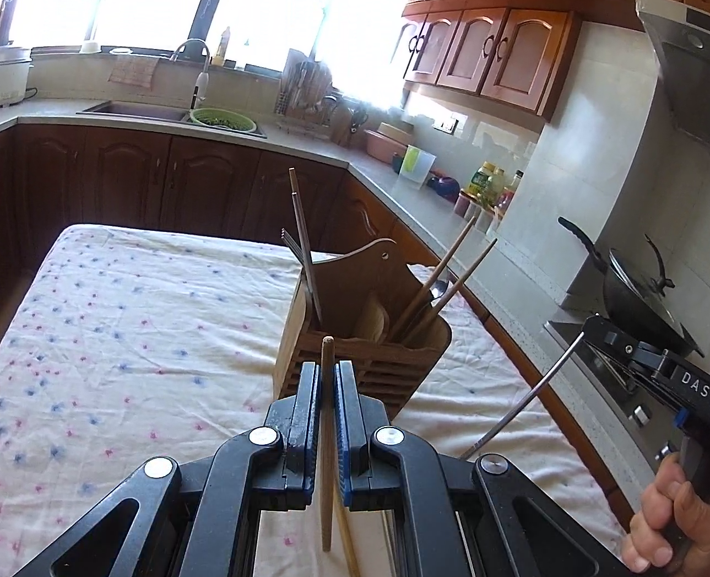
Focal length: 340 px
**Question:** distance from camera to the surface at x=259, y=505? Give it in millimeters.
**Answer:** 61 millimeters

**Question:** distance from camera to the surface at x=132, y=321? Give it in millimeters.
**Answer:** 339 millimeters

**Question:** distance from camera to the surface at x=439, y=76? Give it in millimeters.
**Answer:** 1243 millimeters

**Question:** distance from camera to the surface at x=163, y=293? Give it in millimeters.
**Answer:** 400 millimeters

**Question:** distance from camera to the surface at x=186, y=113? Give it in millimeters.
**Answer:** 1302 millimeters

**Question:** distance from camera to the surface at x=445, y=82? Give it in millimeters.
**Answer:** 1211 millimeters

